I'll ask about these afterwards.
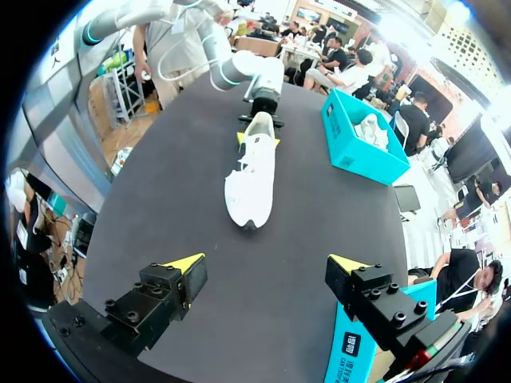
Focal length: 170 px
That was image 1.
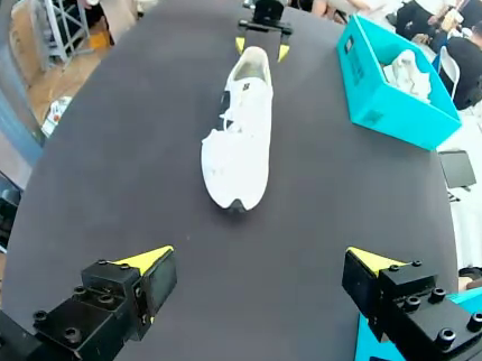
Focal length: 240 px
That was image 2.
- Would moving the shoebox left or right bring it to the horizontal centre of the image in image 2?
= left
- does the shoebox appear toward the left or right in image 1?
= right
